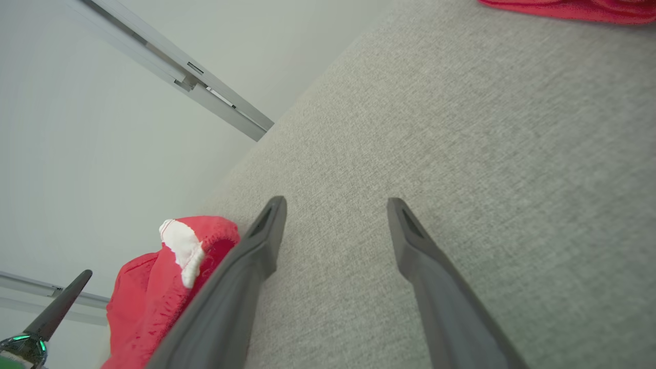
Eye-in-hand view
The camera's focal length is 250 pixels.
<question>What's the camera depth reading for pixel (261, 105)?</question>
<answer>25.1 inches</answer>
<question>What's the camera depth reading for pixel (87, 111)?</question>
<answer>22.0 inches</answer>
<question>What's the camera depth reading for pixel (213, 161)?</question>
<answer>27.8 inches</answer>
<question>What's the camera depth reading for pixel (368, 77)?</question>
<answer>8.6 inches</answer>
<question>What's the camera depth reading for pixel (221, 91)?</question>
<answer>23.5 inches</answer>
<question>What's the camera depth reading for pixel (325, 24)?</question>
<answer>21.6 inches</answer>
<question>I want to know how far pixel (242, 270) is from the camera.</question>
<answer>2.9 inches</answer>
